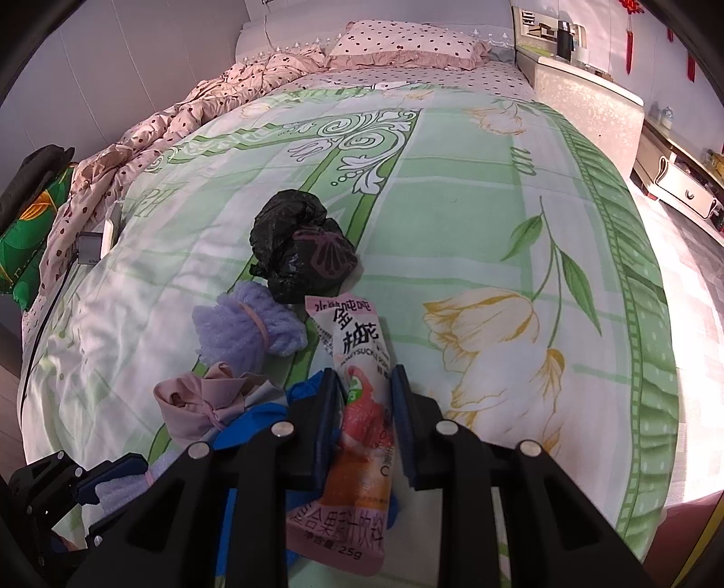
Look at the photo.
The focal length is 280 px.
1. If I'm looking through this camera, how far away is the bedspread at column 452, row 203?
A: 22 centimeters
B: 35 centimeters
A
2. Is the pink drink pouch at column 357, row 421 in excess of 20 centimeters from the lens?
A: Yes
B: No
B
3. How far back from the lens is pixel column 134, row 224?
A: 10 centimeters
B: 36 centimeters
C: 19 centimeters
B
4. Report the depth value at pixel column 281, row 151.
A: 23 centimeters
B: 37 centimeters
B
